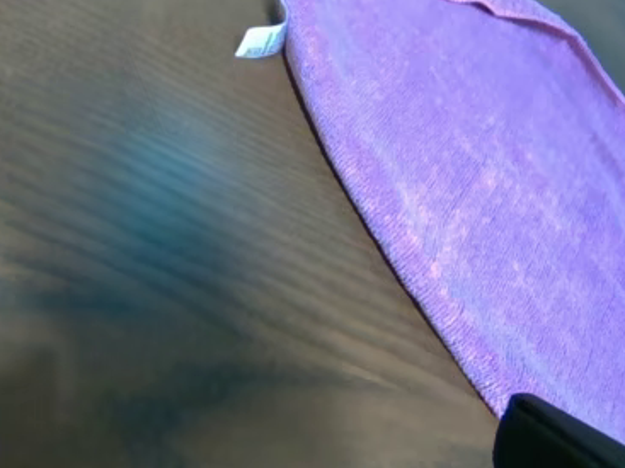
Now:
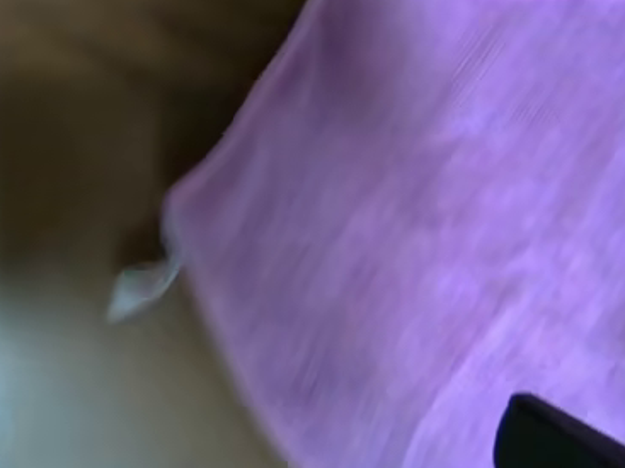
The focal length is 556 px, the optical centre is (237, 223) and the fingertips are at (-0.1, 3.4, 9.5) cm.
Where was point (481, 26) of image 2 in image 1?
[434, 10]
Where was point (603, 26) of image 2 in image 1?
[504, 35]
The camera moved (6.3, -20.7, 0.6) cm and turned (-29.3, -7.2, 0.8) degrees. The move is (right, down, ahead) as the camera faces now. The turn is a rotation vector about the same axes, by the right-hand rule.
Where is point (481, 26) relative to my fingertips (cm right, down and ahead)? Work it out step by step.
Match in image 1: (434, 10)
Lens distortion: small
With the camera's turn undone = (434, 10) rotated by (29.3, 7.2, -0.8) degrees = (632, -493)
Parallax in y = -493 - 26 = -519 px
Pixels from centre = -493 - 223 = -716 px
Depth = (focal length · move down - pixels from centre · move ahead) / parallax = (556 · (-20.7) - (-716) · 0.6) / (-519) = (-11509.2 - (-429.6)) / (-519) = -11079.6 / (-519) = 21.3 cm
Right of the camera ≈ 9.5 cm
Down from the camera ≈ -7.7 cm
Offset = (right, down, depth) - fingertips = (9.5, -7.7, 21.3) - (-0.1, 3.4, 9.5) = (9.6, -11.1, 11.8) cm
If I closed now, would that point be between the fingertips? no
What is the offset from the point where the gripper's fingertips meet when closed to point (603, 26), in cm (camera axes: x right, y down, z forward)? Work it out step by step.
Match in image 1: (504, 35)
Lens distortion: small
With the camera's turn undone = (504, 35) rotated by (29.3, 7.2, -0.8) degrees = (739, -450)
Parallax in y = -450 - 26 = -476 px
Pixels from centre = -450 - 223 = -673 px
Depth = (focal length · move down - pixels from centre · move ahead) / parallax = (556 · (-20.7) - (-673) · 0.6) / (-476) = (-11509.2 - (-403.8)) / (-476) = -11105.4 / (-476) = 23.3 cm
Right of the camera ≈ 15.6 cm
Down from the camera ≈ -8.4 cm
Offset = (right, down, depth) - fingertips = (15.6, -8.4, 23.3) - (-0.1, 3.4, 9.5) = (15.7, -11.8, 13.8) cm
If I closed now, would that point be between the fingertips? no
